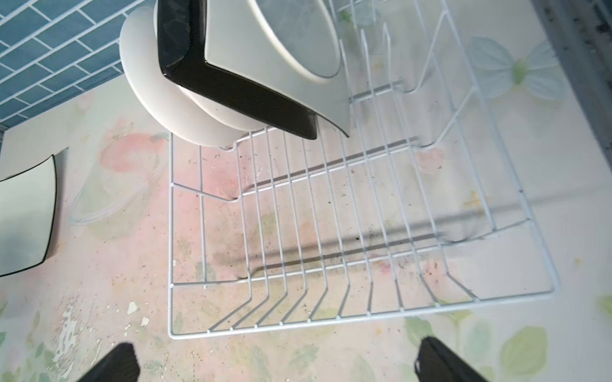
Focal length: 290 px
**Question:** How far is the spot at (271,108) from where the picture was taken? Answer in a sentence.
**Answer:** Measured from the camera, the spot at (271,108) is 31.9 cm away.

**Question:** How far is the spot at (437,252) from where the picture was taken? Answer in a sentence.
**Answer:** Measured from the camera, the spot at (437,252) is 35.0 cm away.

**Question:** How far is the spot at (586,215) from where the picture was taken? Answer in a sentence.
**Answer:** Measured from the camera, the spot at (586,215) is 32.5 cm away.

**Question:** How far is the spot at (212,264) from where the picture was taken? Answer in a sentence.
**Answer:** Measured from the camera, the spot at (212,264) is 42.4 cm away.

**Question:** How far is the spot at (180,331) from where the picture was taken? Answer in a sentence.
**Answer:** Measured from the camera, the spot at (180,331) is 41.3 cm away.

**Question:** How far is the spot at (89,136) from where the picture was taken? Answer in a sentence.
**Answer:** Measured from the camera, the spot at (89,136) is 57.6 cm away.

